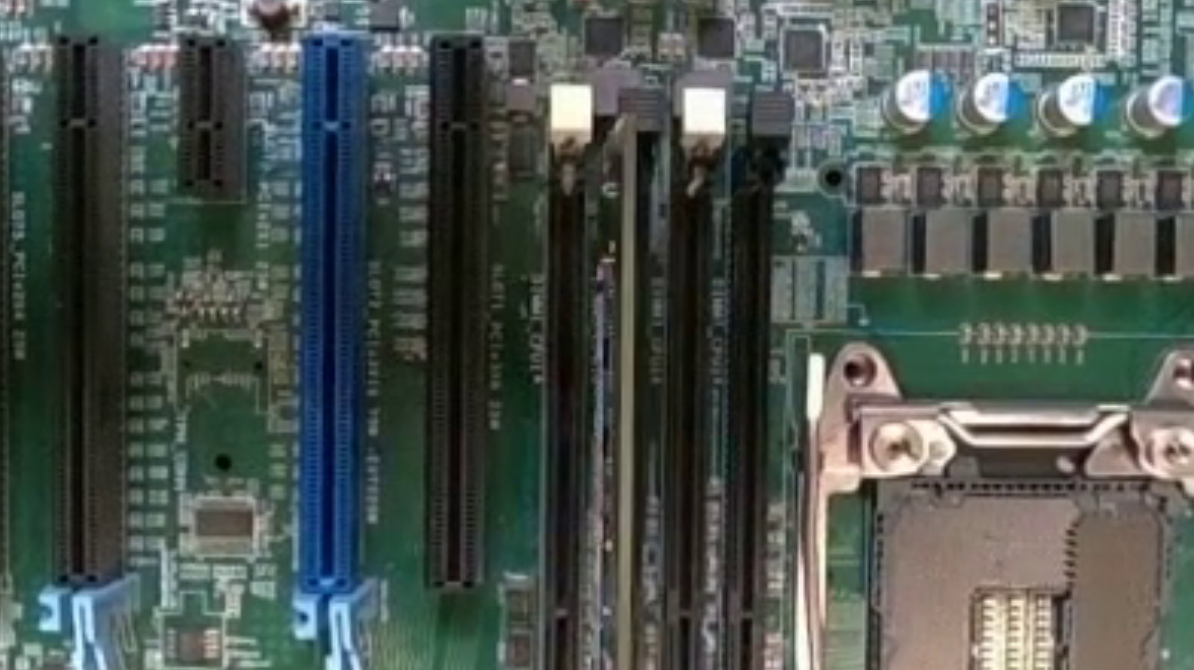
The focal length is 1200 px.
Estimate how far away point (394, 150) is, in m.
0.202
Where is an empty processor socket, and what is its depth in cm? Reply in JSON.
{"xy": [1018, 631], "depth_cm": 20.3}
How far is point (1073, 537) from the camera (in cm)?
20.2
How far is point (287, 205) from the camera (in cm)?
20.3
